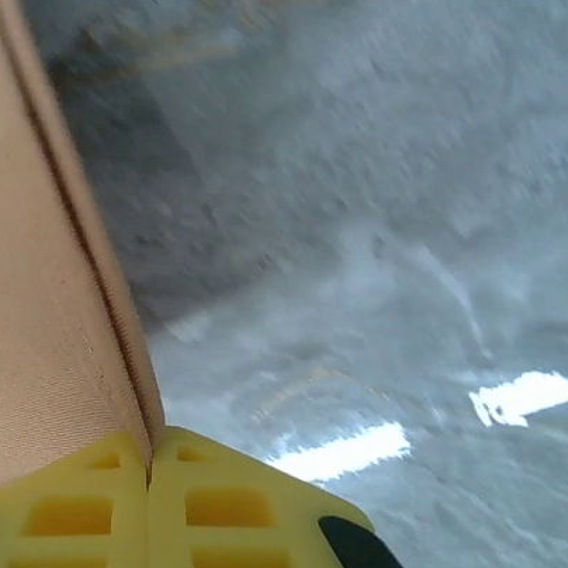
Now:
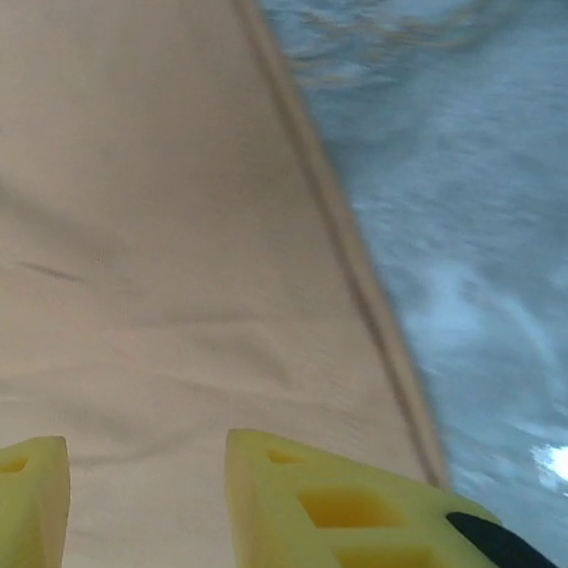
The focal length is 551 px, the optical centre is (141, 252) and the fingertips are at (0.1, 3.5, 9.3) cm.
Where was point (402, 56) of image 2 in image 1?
[279, 17]
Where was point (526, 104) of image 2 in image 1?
[406, 48]
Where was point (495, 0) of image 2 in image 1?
out of view
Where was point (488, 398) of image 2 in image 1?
[411, 352]
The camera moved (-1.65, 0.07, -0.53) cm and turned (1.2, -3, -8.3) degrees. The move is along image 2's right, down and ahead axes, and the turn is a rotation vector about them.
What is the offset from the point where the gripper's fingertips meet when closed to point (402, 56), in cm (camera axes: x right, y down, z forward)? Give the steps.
In image 1: (279, 17)
Lens distortion: small
Corrected for the turn = (279, 17) rotated by (-1.2, 3, 8.3) degrees = (341, 51)
Shift in x = 341 − 402 = -61 px
Pixels from centre = 341 − 141 = 200 px
Depth = (focal length × move right − pixels from centre × move ahead) ÷ shift = (551 × (-1.65) − 200 × (-0.53)) ÷ (-61) = (-909.15 − (-106)) ÷ (-61) = -803.15 ÷ (-61) = 13.2 cm
Right of the camera = (x − centre x) × depth ÷ focal length = (402 − 141) × 13.2 ÷ 551 = 6.3 cm
Down from the camera = (y − centre y) × depth ÷ focal length = (56 − 252) × 13.2 ÷ 551 = -4.7 cm
Offset = (right, down, depth) − fingertips = (6.3, -4.7, 13.2) − (0.1, 3.5, 9.3) = (6.2, -8.2, 3.9) cm
Between the fingers? no
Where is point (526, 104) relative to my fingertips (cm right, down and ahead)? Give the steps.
In image 1: (406, 48)
Lens distortion: small
Corrected for the turn = (406, 48) rotated by (-1.2, 3, 8.3) degrees = (467, 99)
Shift in x = 467 − 526 = -59 px
Pixels from centre = 467 − 141 = 326 px
Depth = (focal length × move right − pixels from centre × move ahead) ÷ shift = (551 × (-1.65) − 326 × (-0.53)) ÷ (-59) = (-909.15 − (-172.78)) ÷ (-59) = -736.37 ÷ (-59) = 12.5 cm
Right of the camera ≈ 8.9 cm
Down from the camera ≈ -3.4 cm
Offset = (right, down, depth) − fingertips = (8.9, -3.4, 12.5) − (0.1, 3.5, 9.3) = (8.8, -6.9, 3.2) cm
Between the fingers? no
